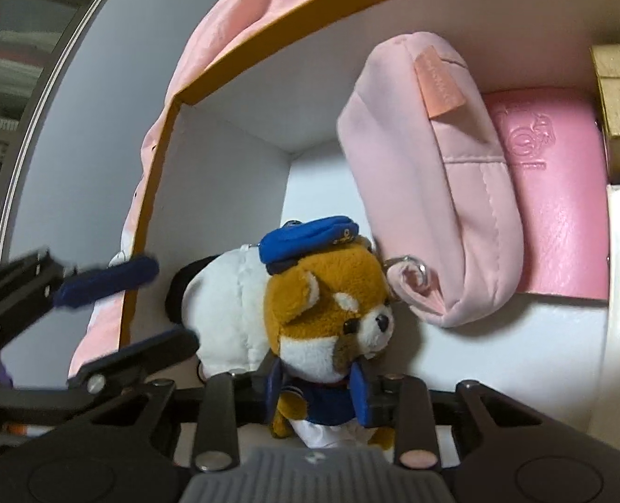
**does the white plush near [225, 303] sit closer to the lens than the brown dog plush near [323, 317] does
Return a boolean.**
false

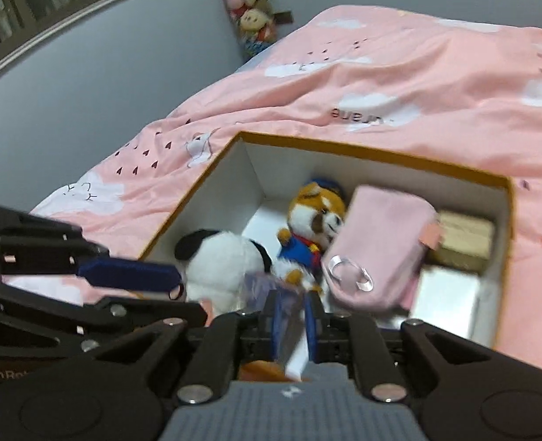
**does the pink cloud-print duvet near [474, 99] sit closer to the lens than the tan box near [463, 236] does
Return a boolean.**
false

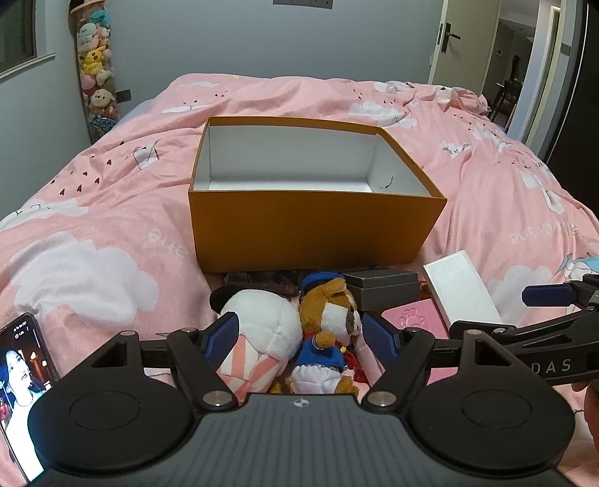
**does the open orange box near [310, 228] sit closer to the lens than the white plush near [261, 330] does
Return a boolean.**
false

